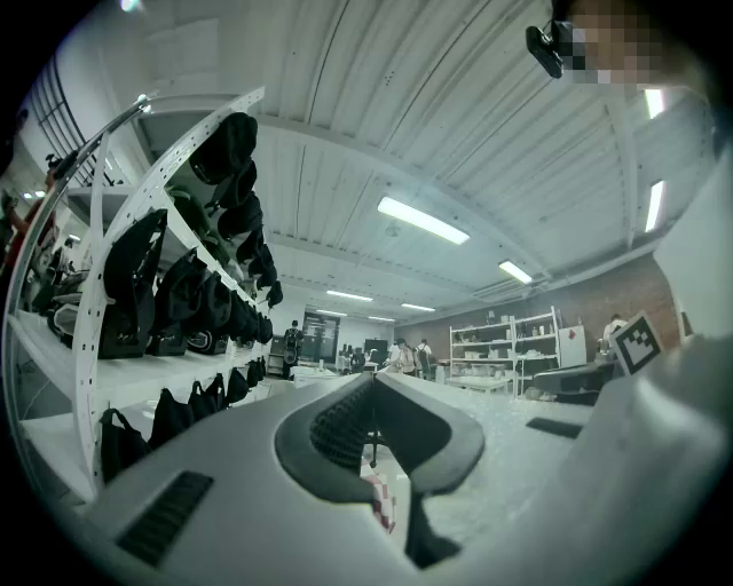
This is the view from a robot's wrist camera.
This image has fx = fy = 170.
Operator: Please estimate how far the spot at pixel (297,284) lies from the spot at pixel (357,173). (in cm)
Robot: 350.3cm
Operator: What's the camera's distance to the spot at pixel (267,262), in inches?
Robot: 41.4in
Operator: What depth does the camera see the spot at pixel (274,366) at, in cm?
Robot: 433.9cm
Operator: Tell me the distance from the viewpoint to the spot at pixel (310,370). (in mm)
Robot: 2469mm
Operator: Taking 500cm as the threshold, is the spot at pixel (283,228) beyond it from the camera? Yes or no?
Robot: no
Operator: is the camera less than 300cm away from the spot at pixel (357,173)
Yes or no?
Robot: yes
